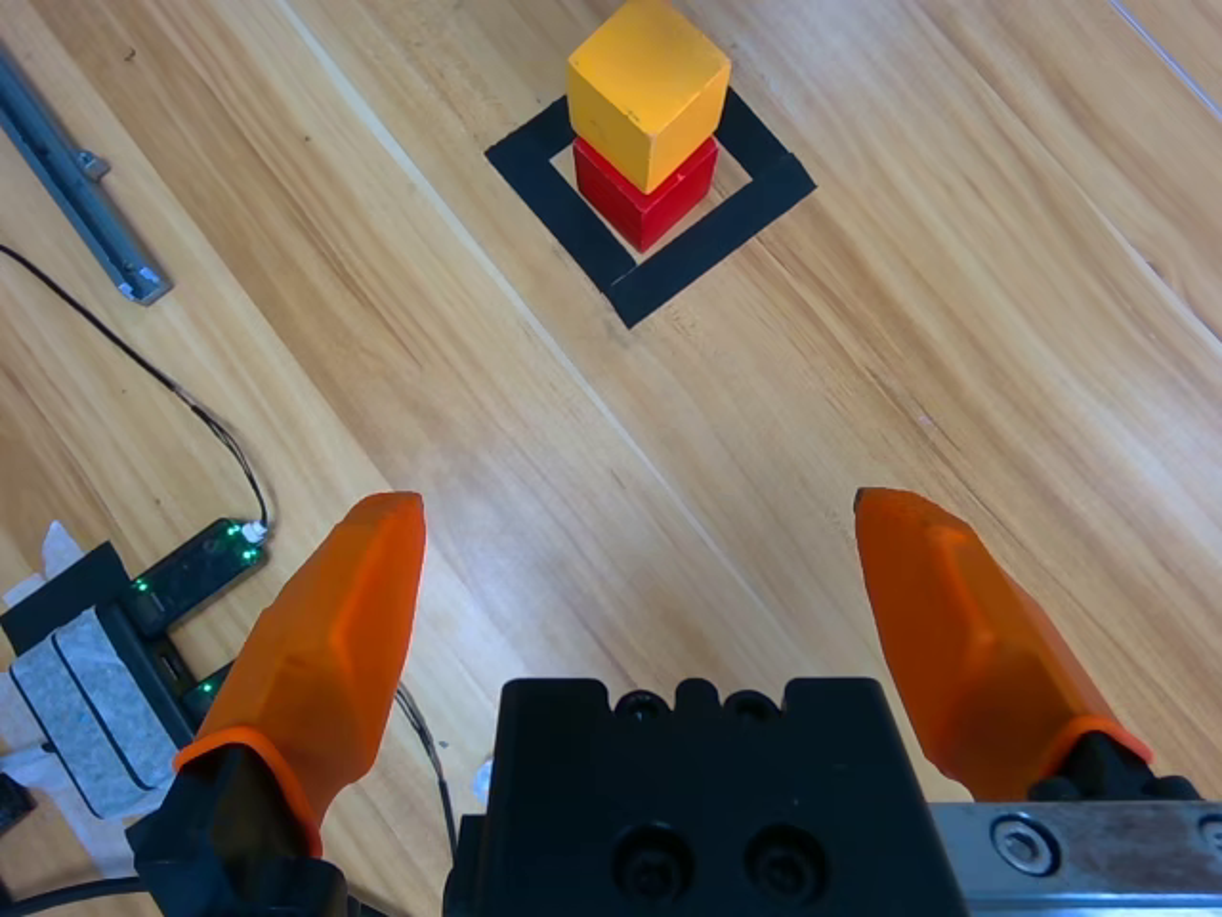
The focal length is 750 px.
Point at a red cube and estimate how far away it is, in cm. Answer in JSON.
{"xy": [638, 214], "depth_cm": 29.1}
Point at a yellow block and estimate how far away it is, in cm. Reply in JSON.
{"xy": [646, 77], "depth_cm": 24.4}
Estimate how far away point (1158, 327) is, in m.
0.310
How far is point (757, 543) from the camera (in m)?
0.307
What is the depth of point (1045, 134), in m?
0.319
